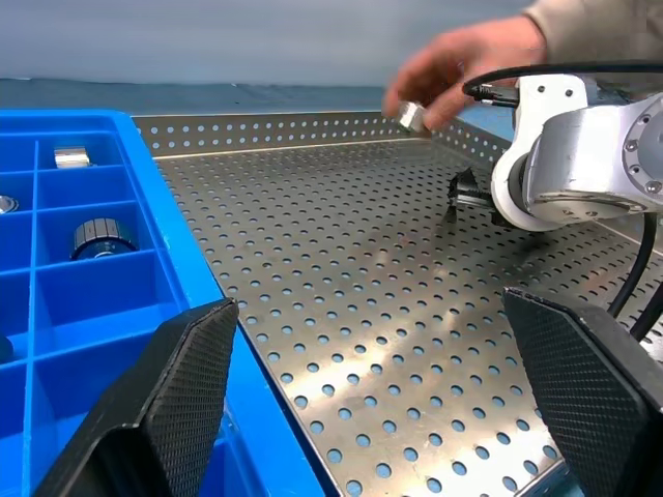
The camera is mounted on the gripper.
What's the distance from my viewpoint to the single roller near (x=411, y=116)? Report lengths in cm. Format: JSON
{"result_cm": 36.2}
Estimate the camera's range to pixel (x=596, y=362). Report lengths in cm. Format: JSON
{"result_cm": 6.9}
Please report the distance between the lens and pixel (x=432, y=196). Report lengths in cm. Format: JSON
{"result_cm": 44.7}
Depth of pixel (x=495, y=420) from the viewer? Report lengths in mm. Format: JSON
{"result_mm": 223}
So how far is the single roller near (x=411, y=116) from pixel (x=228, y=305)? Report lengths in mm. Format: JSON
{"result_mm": 311}
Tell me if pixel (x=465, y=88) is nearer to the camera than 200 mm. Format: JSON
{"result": false}
